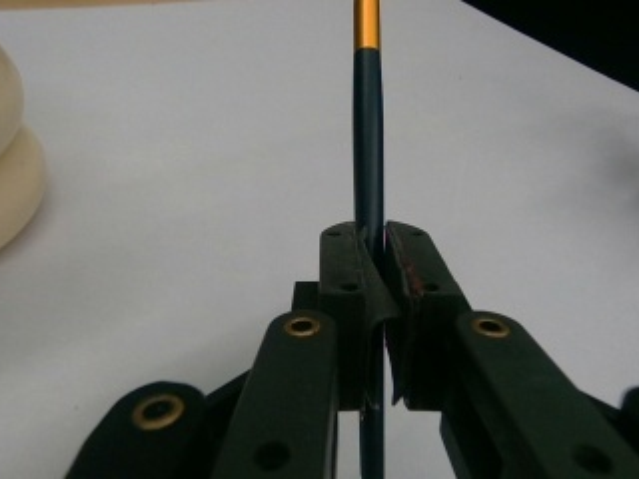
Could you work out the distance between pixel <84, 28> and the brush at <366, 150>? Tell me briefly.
Estimated: 297 mm.
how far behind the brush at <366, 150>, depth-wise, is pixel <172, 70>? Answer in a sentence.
It's 190 mm deeper.
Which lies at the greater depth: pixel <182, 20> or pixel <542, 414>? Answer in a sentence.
Pixel <182, 20> sits farther back.
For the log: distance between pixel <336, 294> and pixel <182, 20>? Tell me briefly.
Around 341 mm.
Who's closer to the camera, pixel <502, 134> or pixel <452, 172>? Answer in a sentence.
It looks like pixel <452, 172> is nearer.
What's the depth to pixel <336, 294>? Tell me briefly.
Close to 75 mm.
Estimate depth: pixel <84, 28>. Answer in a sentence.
That's 301 mm.
